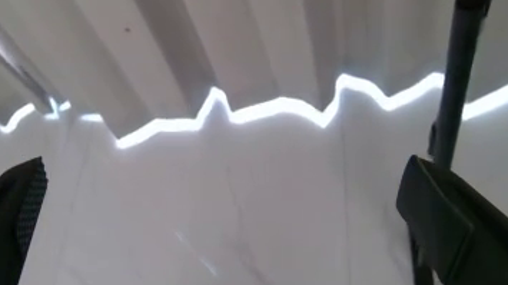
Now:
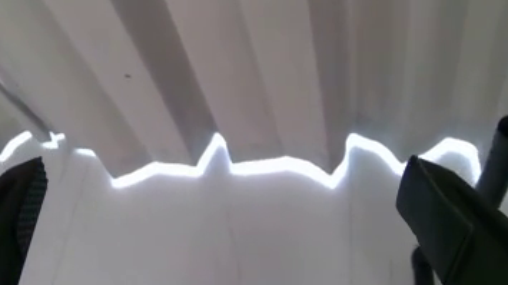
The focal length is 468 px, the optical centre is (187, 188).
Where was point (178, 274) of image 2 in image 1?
[182, 226]
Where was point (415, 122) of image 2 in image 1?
[399, 59]
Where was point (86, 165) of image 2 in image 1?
[91, 130]
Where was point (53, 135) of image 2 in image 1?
[56, 106]
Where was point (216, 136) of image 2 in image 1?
[214, 90]
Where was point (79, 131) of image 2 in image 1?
[83, 95]
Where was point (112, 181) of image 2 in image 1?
[116, 142]
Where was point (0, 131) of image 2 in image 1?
[5, 104]
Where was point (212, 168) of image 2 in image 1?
[211, 119]
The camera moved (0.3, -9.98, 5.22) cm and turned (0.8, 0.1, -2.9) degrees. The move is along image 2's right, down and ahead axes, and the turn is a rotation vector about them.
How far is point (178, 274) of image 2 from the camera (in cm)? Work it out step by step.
Same point in image 1: (182, 226)
Lens distortion: small
Without the rotation = (182, 226) rotated by (-0.8, -0.1, 2.9) degrees = (179, 232)
Disparity in y = 232 − 274 = -42 px
Pixels from centre = 232 − 188 = 44 px
Depth = (focal length × move down − pixels from centre × move ahead) / disparity = (468 × (-9.98) − 44 × 5.22) / (-42) = (-4670.64 − 229.68) / (-42) = -4900.32 / (-42) = 116.7 cm
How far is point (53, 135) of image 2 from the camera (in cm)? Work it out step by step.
Same point in image 1: (56, 106)
Lens distortion: small
Without the rotation = (56, 106) rotated by (-0.8, -0.1, 2.9) degrees = (60, 106)
Disparity in y = 106 − 135 = -29 px
Pixels from centre = 106 − 188 = -82 px
Depth = (focal length × move down − pixels from centre × move ahead) / disparity = (468 × (-9.98) − (-82) × 5.22) / (-29) = (-4670.64 − (-428.04)) / (-29) = -4242.6 / (-29) = 146.3 cm
